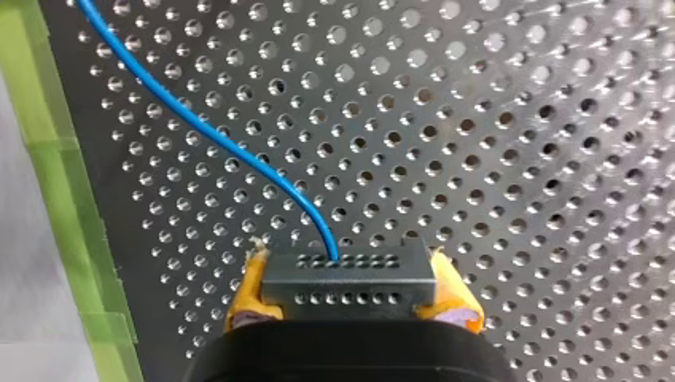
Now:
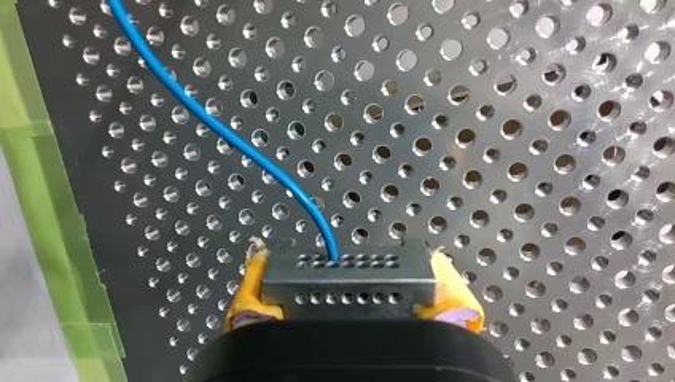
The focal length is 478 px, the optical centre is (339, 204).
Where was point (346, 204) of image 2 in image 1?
[334, 217]
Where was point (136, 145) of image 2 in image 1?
[153, 162]
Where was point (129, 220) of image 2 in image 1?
[145, 225]
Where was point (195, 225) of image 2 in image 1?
[203, 231]
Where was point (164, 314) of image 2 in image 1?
[174, 306]
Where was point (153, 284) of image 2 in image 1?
[165, 280]
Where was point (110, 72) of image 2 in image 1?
[132, 99]
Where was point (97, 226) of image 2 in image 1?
[116, 230]
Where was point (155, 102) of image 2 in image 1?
[171, 127]
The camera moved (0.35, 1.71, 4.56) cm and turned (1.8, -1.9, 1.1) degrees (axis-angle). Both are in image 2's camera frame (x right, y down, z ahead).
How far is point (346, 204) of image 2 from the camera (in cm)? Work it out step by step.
Same point in image 1: (334, 217)
Lens distortion: small
With the camera's turn undone = (334, 217) rotated by (-1.8, 1.9, -1.1) degrees = (350, 232)
Parallax in y = 232 − 204 = 28 px
Pixels from centre = 232 − 204 = 28 px
Depth = (focal length × move down − pixels from centre × move ahead) / parallax = (478 × 1.71 − 28 × 4.56) / 28 = (817.38 − 127.68) / 28 = 689.7 / 28 = 24.6 cm
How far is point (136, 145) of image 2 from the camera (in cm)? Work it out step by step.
Same point in image 1: (153, 162)
Lens distortion: small
With the camera's turn undone = (153, 162) rotated by (-1.8, 1.9, -1.1) degrees = (171, 181)
Parallax in y = 181 − 145 = 36 px
Pixels from centre = 181 − 204 = -23 px
Depth = (focal length × move down − pixels from centre × move ahead) / parallax = (478 × 1.71 − (-23) × 4.56) / 36 = (817.38 − (-104.88)) / 36 = 922.26 / 36 = 25.6 cm
